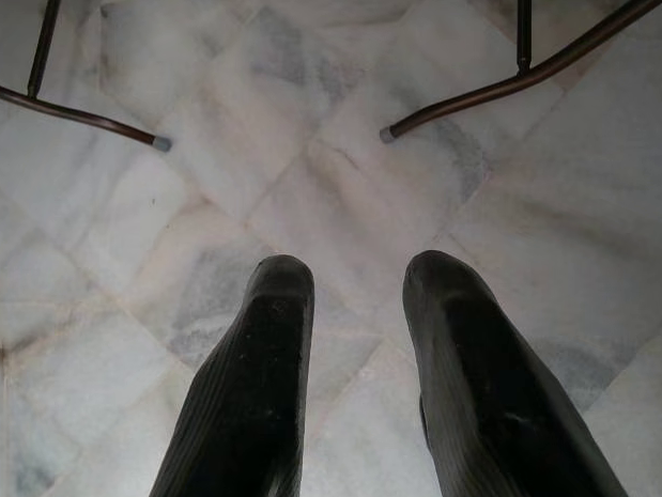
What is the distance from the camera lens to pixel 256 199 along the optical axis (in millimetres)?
784

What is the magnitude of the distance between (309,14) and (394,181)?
392 millimetres

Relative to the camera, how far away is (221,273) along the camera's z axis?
30.22 inches

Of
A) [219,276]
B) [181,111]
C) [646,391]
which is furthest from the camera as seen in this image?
[181,111]

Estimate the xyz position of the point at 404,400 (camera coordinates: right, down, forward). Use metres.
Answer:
(0.113, 0.232, 0.666)

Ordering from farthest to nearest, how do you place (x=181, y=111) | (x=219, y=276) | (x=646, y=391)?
(x=181, y=111) → (x=219, y=276) → (x=646, y=391)

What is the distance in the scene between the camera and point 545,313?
25.84 inches

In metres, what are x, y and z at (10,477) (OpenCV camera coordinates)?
(-0.566, 0.403, 0.773)

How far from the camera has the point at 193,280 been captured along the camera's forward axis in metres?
0.776

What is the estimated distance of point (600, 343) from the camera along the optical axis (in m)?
0.637

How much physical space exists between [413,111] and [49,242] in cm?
73.6

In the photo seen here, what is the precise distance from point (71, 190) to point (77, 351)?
31.6cm

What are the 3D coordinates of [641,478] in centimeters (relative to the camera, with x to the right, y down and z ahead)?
(42.7, 31.6, 59.9)

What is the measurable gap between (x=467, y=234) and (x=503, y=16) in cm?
42.1

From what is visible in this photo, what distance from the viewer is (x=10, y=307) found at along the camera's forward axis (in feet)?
2.773

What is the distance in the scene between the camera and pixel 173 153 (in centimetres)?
84.1

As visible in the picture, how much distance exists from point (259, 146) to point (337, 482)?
58.0 centimetres

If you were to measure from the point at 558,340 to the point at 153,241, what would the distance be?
70.1 cm

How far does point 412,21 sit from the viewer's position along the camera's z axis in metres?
0.820

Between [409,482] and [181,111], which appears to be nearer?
[409,482]

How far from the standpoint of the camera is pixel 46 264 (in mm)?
848

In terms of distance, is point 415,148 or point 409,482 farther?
point 415,148
